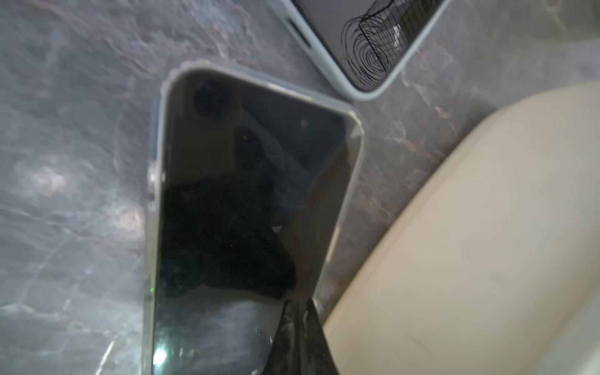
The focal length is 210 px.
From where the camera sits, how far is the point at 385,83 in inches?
3.28

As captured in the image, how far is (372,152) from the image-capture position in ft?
0.342

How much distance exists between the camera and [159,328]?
8.3cm

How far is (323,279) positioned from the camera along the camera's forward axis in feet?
0.398

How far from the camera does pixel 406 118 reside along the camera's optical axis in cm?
10.5

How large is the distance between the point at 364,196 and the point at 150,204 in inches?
3.76

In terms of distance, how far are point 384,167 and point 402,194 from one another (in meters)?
0.024

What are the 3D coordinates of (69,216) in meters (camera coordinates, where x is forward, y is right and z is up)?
(0.066, -0.072, -0.008)

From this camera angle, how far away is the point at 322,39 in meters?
0.069

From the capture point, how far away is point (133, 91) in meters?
0.062

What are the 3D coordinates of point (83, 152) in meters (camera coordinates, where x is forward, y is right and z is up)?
(0.062, -0.064, 0.010)

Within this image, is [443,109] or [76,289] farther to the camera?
[443,109]

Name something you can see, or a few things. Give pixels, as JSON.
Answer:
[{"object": "box wall", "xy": [470, 227]}]

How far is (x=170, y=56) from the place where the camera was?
0.063 meters

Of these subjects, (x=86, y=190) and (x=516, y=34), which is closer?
(x=86, y=190)

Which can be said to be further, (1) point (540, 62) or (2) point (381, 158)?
(1) point (540, 62)

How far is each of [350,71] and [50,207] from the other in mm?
106

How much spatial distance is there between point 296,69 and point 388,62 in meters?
0.036
